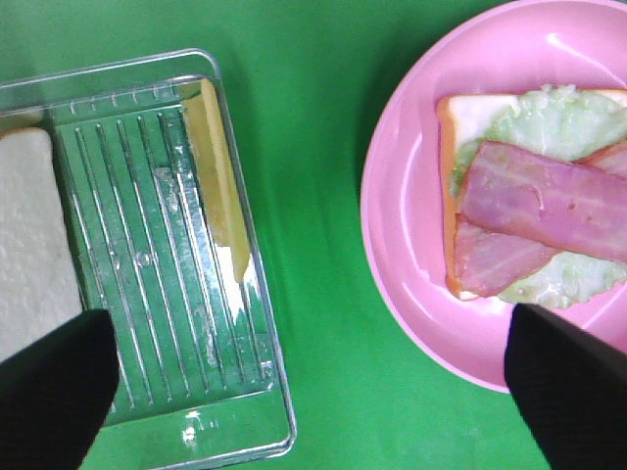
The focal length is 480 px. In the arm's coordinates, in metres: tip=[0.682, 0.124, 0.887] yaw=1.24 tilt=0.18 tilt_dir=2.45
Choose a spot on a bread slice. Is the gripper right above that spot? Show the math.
Bread slice: pixel (40, 298)
Going straight down, the gripper lands at: (288, 216)
Gap right in the picture ~ -0.118 m
Gap up in the picture ~ -0.032 m
Picture right, in the arm's axes = (cos(yaw), sin(yaw)) = (cos(1.24), sin(1.24)) = (0.325, 0.946)
Picture up, in the arm's axes = (-sin(yaw), cos(yaw)) = (-0.946, 0.325)
Move = gap right * picture right + gap up * picture up = -0.118 * (0.325, 0.946) + (-0.032) * (-0.946, 0.325) = (-0.008, -0.122) m
Goal = tip + move = (0.682, 0.124) + (-0.008, -0.122) = (0.674, 0.002) m
Length of the move = sqrt((-0.008)**2 + (-0.122)**2) = 0.122 m
Lined up (within 0.02 m)? 0.122 >= 0.02, so no
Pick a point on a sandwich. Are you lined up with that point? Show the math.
Sandwich: pixel (534, 161)
Going straight down, the gripper lands at: (288, 216)
Gap right in the picture ~ 0.124 m
Gap up in the picture ~ 0.035 m
Picture right, in the arm's axes = (cos(yaw), sin(yaw)) = (cos(1.24), sin(1.24)) = (0.325, 0.946)
Picture up, in the arm's axes = (-sin(yaw), cos(yaw)) = (-0.946, 0.325)
Move = gap right * picture right + gap up * picture up = 0.124 * (0.325, 0.946) + 0.035 * (-0.946, 0.325) = (0.007, 0.129) m
Goal = tip + move = (0.682, 0.124) + (0.007, 0.129) = (0.689, 0.253) m
Length of the move = sqrt(0.007**2 + 0.129**2) = 0.129 m
Lined up (within 0.02 m)? 0.129 >= 0.02, so no
